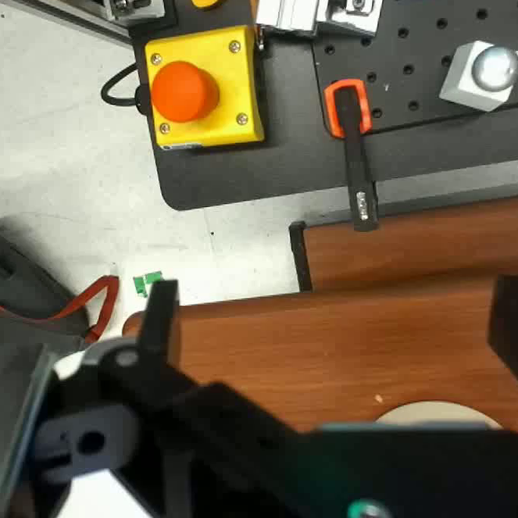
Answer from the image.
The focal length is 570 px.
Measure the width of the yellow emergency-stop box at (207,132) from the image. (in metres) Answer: Maybe 0.075 m.
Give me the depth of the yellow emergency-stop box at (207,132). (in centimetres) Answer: That's 42.1 cm.
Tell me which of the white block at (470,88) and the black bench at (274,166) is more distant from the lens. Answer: My answer is the black bench.
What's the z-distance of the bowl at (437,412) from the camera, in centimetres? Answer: About 40.5 cm.
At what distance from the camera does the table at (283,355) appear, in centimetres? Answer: 43.2 cm.
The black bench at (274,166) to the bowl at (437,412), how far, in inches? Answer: Straight line: 8.6 in.
